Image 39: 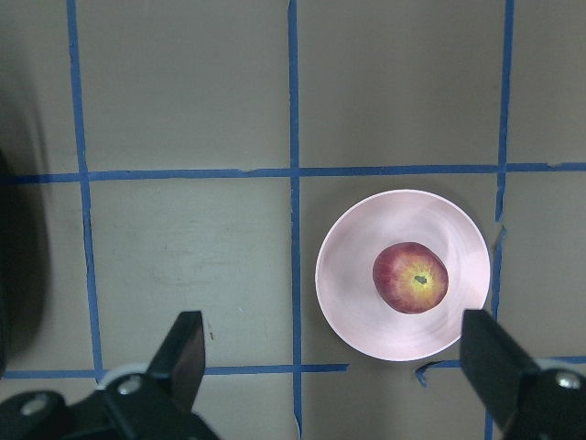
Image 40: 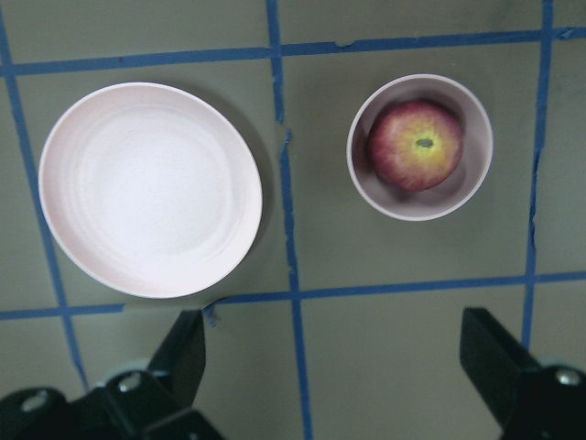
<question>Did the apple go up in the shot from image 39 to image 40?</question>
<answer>yes</answer>
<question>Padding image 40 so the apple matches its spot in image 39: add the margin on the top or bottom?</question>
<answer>top</answer>
